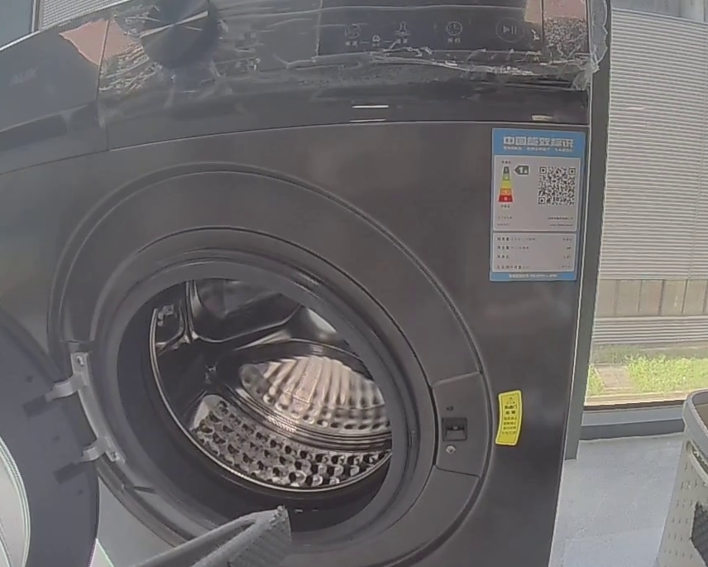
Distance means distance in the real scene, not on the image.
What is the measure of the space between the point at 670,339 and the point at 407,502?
904mm

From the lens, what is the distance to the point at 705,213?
30.52 inches

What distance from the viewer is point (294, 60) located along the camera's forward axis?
11.26 inches

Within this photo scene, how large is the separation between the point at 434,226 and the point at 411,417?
166mm

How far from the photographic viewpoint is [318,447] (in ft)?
1.921

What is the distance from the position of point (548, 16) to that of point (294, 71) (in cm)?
17.7

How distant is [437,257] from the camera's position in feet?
1.021

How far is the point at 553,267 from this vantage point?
293 millimetres

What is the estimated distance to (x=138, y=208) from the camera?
361 millimetres

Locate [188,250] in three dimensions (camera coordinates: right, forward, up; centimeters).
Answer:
(-13.9, 36.5, 2.8)

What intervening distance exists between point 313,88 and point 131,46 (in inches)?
6.45

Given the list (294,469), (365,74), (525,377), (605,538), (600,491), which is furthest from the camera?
(600,491)

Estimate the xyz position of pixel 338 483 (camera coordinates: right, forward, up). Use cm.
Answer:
(-2.7, 50.0, -24.0)

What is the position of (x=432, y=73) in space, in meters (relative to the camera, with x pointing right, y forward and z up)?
(0.046, 0.268, 0.141)

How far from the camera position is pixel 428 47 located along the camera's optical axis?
10.36 inches

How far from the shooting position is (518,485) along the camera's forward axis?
355 mm

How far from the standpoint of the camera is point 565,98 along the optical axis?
0.257m

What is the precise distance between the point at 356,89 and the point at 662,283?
3.095ft

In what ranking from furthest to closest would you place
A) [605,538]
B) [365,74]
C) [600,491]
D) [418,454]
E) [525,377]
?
1. [600,491]
2. [605,538]
3. [418,454]
4. [525,377]
5. [365,74]

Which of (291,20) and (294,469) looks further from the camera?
(294,469)

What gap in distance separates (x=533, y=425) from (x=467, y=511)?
0.388 ft

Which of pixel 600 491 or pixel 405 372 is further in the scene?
pixel 600 491

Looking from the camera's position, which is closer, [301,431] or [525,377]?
[525,377]
